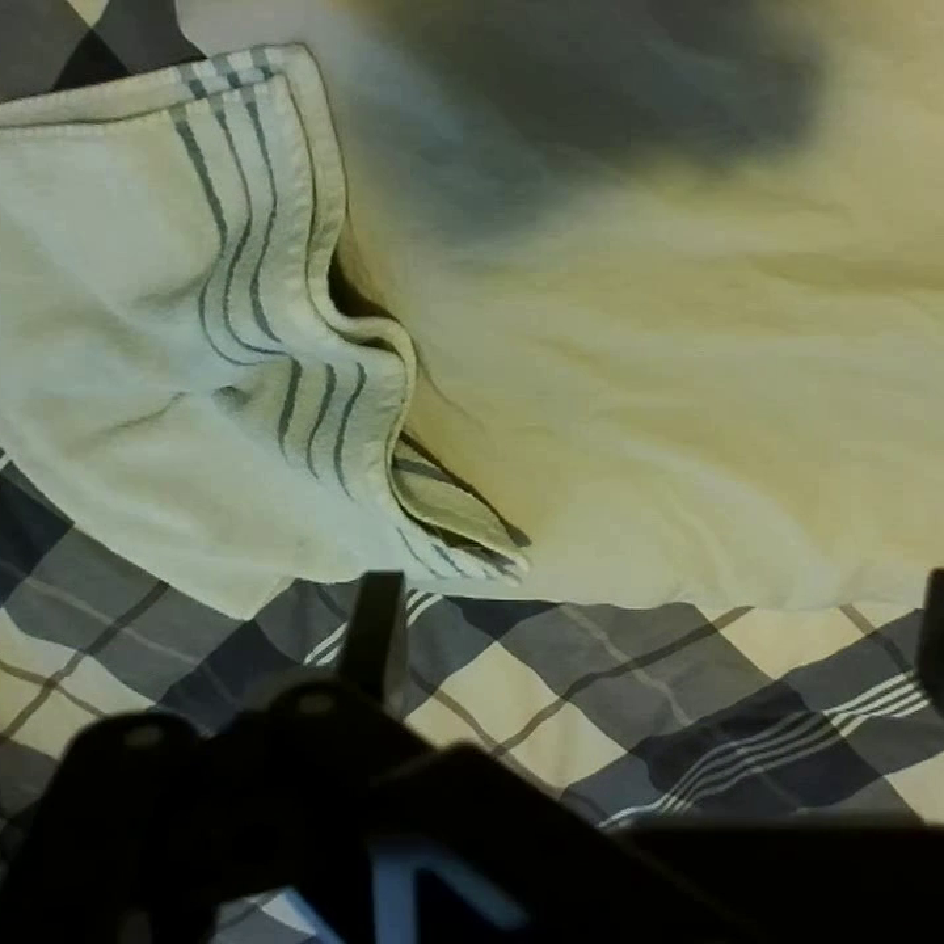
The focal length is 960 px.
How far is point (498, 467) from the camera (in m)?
0.527
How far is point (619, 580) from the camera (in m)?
0.568
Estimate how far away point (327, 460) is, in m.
0.506
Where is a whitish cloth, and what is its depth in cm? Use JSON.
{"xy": [108, 218], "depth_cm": 52.8}
